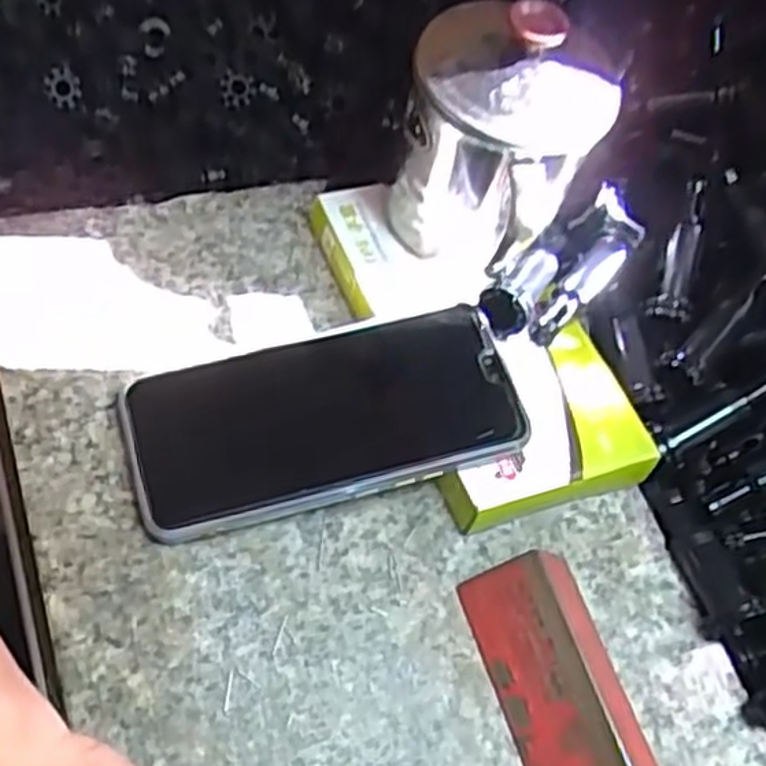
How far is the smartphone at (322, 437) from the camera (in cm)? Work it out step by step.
Edges: (130, 469), (509, 373)
Physical size parallel to the image plane ≈ 16.1 cm
Size in the image = sqrt((509 - 130)^2 + (469 - 373)^2) = 391 px
Focal length ≈ 880 px
Distance from the camera = focal length * physical size / size in the image = 880 * 16.1 / 391 = 36.2 cm
